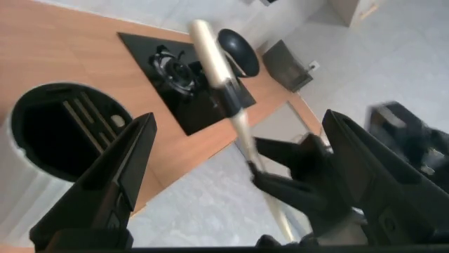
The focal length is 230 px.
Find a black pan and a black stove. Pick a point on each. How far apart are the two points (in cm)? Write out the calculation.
Black pan: pixel (240, 53), depth ≈ 119.3 cm
Black stove: pixel (165, 58), depth ≈ 85.4 cm
Offset across the image ≈ 33.3 cm
Depth offset = 119.3 - 85.4 = 33.9 cm
Straight-line distance = sqrt(offset across the image^2 + depth offset^2) = sqrt(33.3^2 + 33.9^2) = 47.5 cm
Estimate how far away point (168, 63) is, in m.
0.848
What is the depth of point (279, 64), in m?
1.853
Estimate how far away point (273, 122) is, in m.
2.005
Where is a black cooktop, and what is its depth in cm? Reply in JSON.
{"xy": [195, 112], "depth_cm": 83.5}
